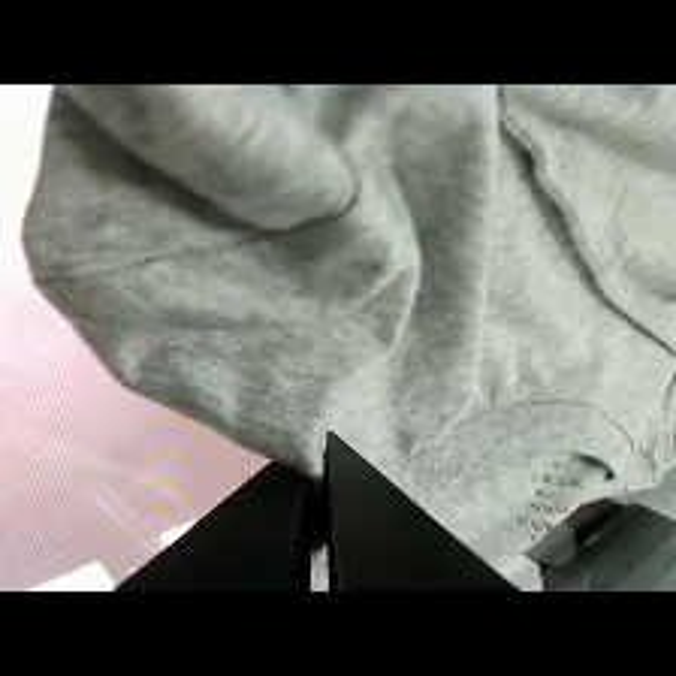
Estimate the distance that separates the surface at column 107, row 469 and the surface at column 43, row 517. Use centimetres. 1.8
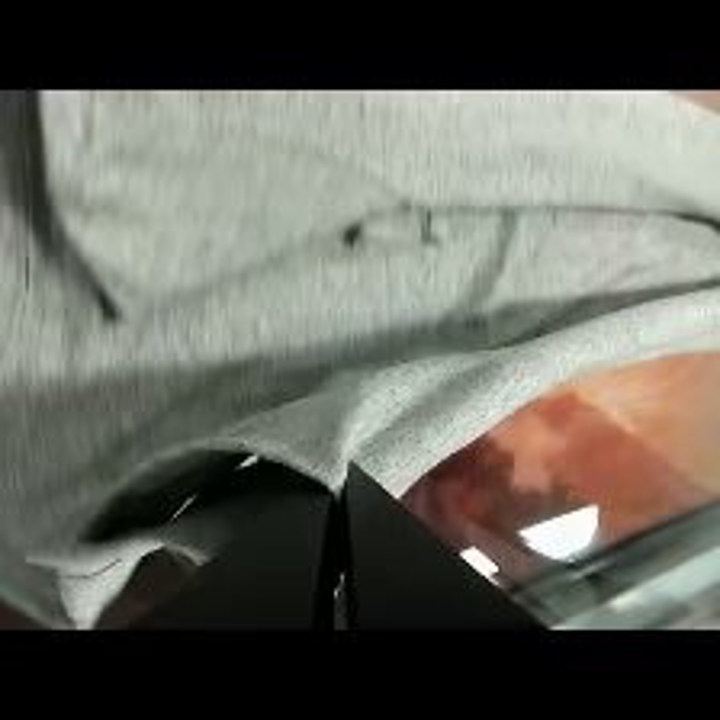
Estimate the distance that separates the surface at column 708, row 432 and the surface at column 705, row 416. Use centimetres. 1.9
